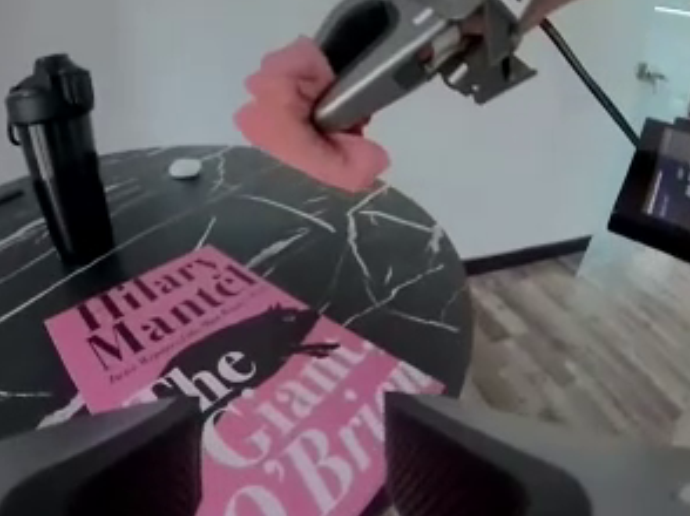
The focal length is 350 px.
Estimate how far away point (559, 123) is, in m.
1.17
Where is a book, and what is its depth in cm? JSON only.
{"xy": [289, 390], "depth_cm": 20.1}
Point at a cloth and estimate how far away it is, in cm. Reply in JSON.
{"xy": [289, 80], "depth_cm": 20.8}
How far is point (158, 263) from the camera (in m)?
0.37
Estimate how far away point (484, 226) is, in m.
1.32
